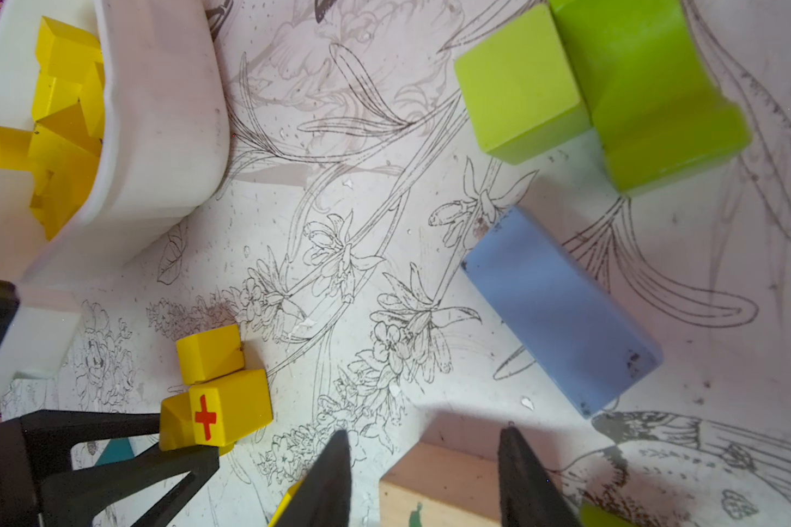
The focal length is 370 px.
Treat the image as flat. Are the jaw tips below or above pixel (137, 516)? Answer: above
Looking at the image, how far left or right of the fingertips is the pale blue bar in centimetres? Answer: 4.2cm to the right
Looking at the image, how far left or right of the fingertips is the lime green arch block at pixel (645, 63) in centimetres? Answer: 6.1cm to the right
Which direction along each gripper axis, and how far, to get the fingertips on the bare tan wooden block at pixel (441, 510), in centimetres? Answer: 0.6cm to the right, 4.1cm down, 1.0cm forward
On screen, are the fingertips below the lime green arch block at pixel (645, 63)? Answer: yes
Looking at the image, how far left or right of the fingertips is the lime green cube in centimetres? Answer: 2.7cm to the right
